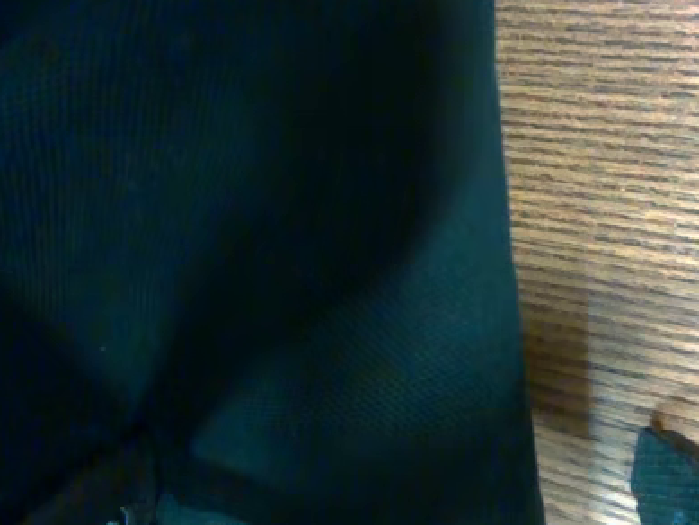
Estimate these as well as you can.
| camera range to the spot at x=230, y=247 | 9 cm |
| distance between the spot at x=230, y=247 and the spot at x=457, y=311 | 4 cm |
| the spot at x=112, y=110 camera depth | 9 cm |
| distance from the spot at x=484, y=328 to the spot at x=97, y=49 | 7 cm |
